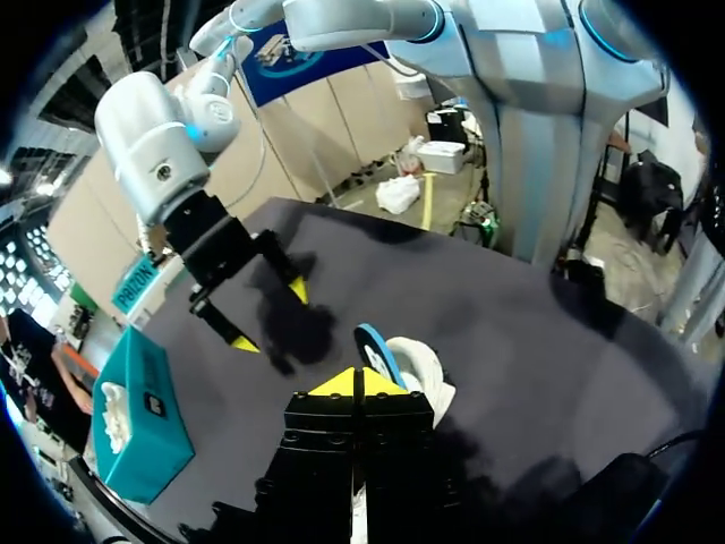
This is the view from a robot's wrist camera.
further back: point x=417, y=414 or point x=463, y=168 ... point x=463, y=168
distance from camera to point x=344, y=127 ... 83 inches
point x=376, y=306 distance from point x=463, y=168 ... 91 inches
